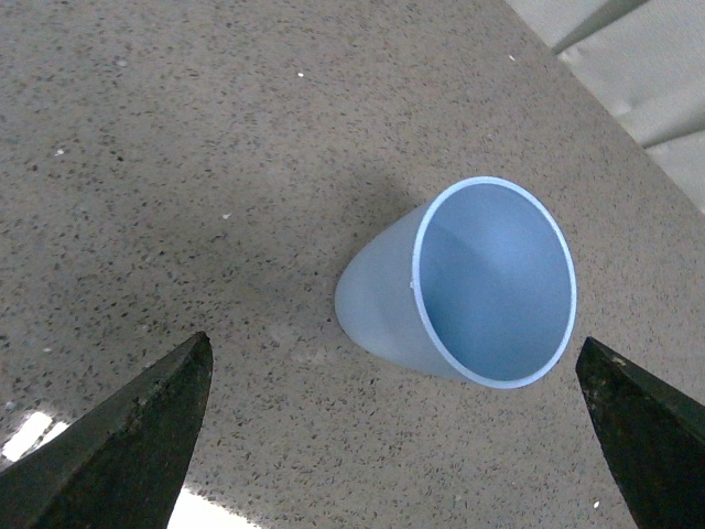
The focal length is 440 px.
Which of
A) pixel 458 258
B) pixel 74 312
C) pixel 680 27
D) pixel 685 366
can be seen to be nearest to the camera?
pixel 74 312

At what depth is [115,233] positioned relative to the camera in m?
0.20

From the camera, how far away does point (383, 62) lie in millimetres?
291

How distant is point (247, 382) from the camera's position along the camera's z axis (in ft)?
0.72

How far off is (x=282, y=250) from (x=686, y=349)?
36.9cm

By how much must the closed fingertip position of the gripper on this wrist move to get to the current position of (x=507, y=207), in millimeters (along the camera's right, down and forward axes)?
(55, -48, 79)

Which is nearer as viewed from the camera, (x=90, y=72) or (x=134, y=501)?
(x=134, y=501)

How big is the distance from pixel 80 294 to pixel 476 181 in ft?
0.58

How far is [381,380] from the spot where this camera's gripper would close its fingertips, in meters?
0.15

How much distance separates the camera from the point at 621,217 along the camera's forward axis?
0.37 m

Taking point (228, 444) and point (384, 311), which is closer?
point (384, 311)

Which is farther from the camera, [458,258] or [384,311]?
[458,258]

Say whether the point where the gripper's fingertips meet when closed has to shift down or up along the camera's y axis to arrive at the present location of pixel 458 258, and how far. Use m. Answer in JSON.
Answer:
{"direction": "up", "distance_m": 0.028}

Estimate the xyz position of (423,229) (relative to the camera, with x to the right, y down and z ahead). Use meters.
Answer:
(0.024, -0.014, 0.150)

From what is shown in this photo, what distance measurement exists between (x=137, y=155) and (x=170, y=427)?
0.17 meters

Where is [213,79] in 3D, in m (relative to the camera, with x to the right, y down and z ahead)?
(-0.075, -0.104, 0.238)

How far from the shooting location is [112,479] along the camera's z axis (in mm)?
67

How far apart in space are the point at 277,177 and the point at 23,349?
14.2cm

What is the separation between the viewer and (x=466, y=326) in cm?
22.2

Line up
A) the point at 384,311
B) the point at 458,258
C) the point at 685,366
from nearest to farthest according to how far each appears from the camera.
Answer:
the point at 384,311
the point at 458,258
the point at 685,366

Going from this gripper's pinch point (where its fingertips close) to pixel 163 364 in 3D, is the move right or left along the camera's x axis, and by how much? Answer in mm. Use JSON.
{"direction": "left", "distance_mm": 47}

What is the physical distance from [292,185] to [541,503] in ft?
0.84

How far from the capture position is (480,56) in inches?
13.06

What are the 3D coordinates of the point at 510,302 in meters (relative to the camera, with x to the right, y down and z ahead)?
(0.072, 0.014, 0.200)

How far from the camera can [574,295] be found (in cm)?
17.5

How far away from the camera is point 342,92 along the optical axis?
0.27 m

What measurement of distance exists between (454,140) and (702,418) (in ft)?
0.85
